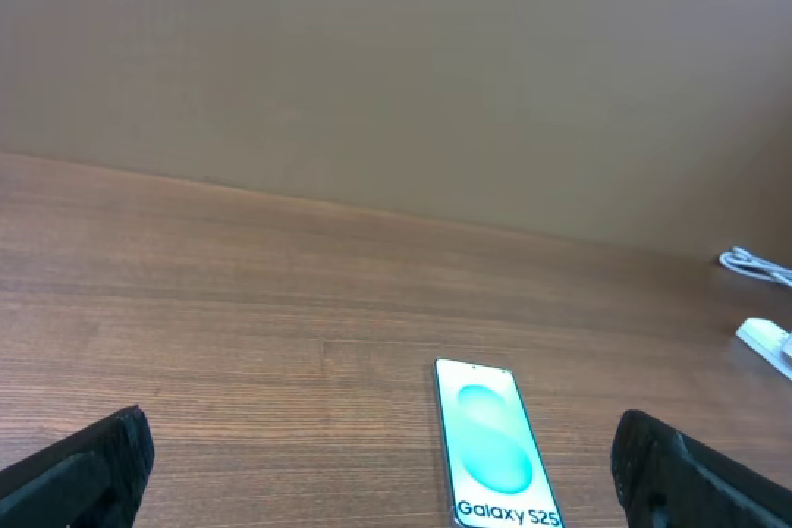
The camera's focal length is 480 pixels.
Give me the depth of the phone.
About 0.306m.
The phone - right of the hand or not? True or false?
True
